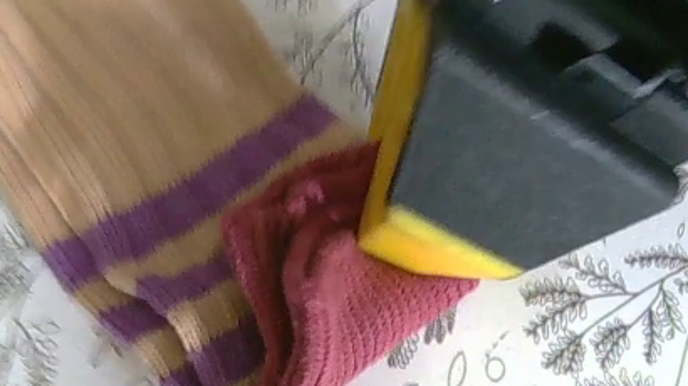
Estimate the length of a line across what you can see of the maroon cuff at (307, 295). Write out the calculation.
Real span ≈ 4.6 cm
Edge pixels: (241, 207), (363, 371)
Apparent span = sqrt((363 - 241)^2 + (371 - 207)^2) = 204 px
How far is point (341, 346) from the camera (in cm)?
13.4
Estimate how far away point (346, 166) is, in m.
0.156
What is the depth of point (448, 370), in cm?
17.0
